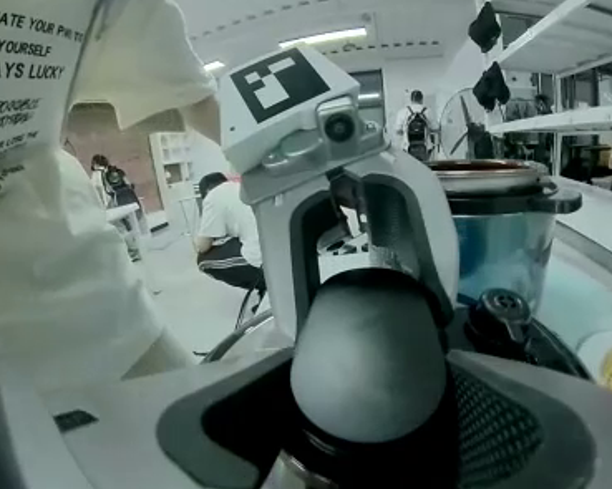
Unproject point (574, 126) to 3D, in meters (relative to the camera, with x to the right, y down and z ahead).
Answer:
(1.011, -0.466, 0.556)

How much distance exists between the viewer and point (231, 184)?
1.56m

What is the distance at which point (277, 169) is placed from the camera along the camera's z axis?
0.16 meters

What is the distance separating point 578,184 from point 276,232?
1.87 meters

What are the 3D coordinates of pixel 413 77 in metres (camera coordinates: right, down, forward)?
(1.899, -3.228, 3.891)

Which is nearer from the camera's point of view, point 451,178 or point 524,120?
point 451,178

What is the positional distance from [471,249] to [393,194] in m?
0.13

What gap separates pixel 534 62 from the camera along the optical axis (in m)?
0.85

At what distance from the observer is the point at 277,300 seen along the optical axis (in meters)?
0.13

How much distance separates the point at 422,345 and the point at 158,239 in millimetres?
5059

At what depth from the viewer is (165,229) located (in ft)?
16.55

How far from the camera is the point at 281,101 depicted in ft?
0.47

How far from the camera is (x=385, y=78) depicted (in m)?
4.15

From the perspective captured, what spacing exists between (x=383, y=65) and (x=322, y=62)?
5.40 m

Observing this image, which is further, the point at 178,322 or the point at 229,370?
the point at 178,322

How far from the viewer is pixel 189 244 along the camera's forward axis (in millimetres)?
3711

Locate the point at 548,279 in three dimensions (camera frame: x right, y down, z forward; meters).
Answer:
(0.433, 0.072, 0.321)

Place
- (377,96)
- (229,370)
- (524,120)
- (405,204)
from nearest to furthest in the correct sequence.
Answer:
1. (229,370)
2. (405,204)
3. (524,120)
4. (377,96)

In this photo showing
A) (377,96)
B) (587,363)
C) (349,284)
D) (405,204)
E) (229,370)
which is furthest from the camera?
(377,96)

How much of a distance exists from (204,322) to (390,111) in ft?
15.19

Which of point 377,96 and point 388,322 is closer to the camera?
point 388,322

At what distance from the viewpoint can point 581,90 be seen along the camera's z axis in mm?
2604

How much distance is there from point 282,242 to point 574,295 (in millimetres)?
467
